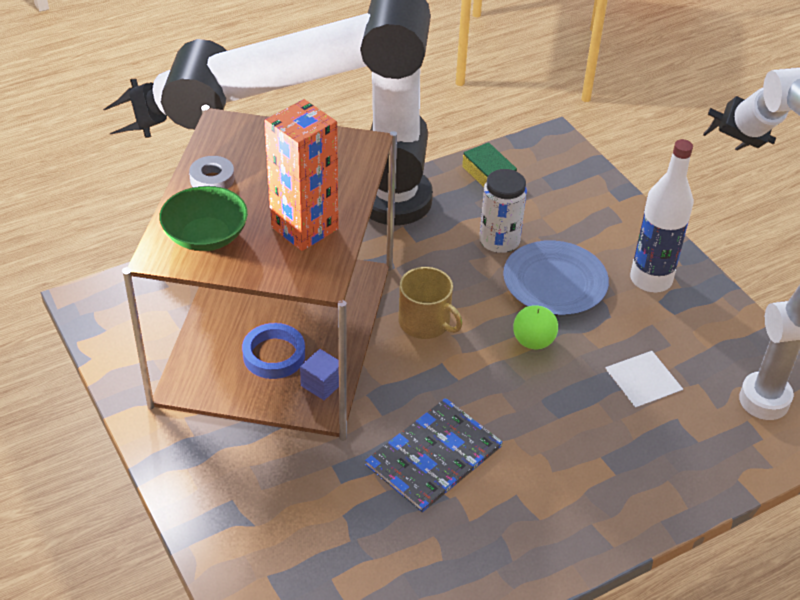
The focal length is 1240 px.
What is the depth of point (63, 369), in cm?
290.6
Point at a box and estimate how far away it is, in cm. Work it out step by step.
Location: (302, 173)
Edge pixels: (299, 101), (308, 246)
Span in pixels = √((308 − 299)² + (246 − 101)²) = 145 px
True span ≈ 21.4 cm
Depth = focal length × true span ÷ span in pixels = 1240 × 21.4 ÷ 145 = 183.0 cm
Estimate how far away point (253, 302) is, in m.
2.134
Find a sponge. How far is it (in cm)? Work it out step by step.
Location: (484, 162)
Edge pixels: (474, 177), (499, 152)
Span in pixels = √((499 − 474)² + (177 − 152)²) = 35 px
True span ≈ 7.0 cm
Depth = focal length × true span ÷ span in pixels = 1240 × 7.0 ÷ 35 = 248.0 cm
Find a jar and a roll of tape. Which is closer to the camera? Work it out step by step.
Jar: pixel (503, 210), depth ≈ 217.4 cm
Roll of tape: pixel (212, 167), depth ≈ 191.3 cm
Depths: 191.3 < 217.4
Answer: roll of tape
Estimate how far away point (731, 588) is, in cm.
254.6
